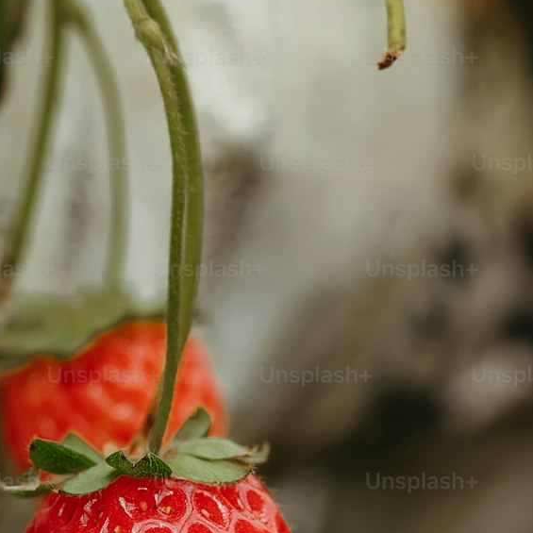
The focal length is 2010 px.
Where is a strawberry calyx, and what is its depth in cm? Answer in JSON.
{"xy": [118, 464], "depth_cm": 24.3}
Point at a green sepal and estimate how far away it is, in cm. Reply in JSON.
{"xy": [208, 469], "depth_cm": 24.6}
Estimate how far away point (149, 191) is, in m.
0.368
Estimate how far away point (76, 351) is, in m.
0.293
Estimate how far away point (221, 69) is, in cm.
35.9
